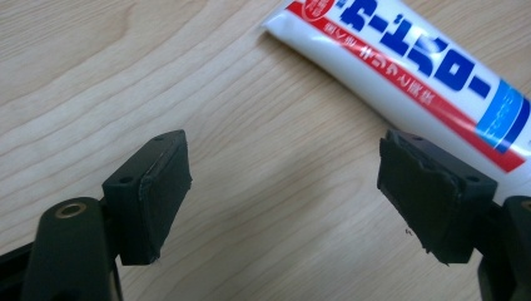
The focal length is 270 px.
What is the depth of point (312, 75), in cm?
13.8
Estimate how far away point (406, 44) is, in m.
0.116
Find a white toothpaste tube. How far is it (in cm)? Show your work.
Position in the image: (447, 100)
Edges: (389, 120), (448, 39)
Size in pixels = √((448 − 389)² + (120 − 39)²) = 100 px
Physical size ≈ 4.1 cm
Distance from the camera = focal length × physical size ÷ size in pixels = 270 × 4.1 ÷ 100 = 11.1 cm
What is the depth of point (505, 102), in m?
0.111
